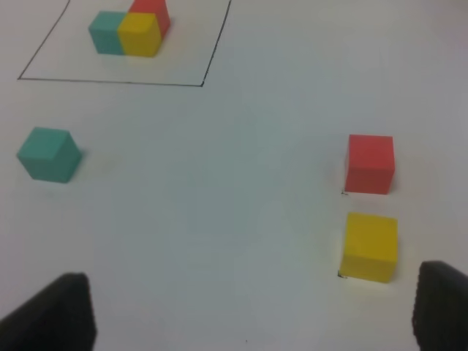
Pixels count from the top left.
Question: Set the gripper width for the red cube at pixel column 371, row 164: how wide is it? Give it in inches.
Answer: For the red cube at pixel column 371, row 164, the width is 1.6 inches.

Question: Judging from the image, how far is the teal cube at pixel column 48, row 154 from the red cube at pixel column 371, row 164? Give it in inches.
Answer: Between the teal cube at pixel column 48, row 154 and the red cube at pixel column 371, row 164, the distance is 12.2 inches.

